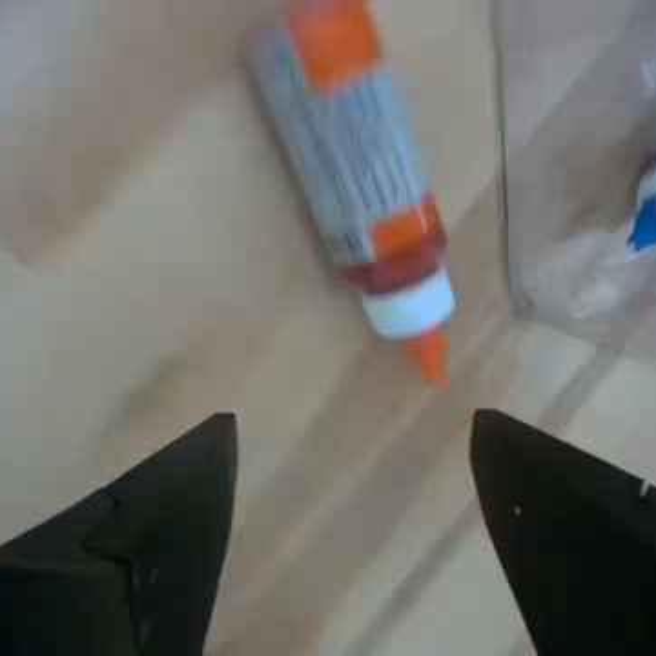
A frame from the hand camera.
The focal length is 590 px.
If the image were flipped only top to bottom, which side of the bottle at column 323, row 75 would the blue cap at column 651, row 228 be on, left or right?
right

Swiping on a touchscreen showing this image from the blue cap at column 651, row 228 straight over to the bottle at column 323, row 75, would the swipe go left or right?
left

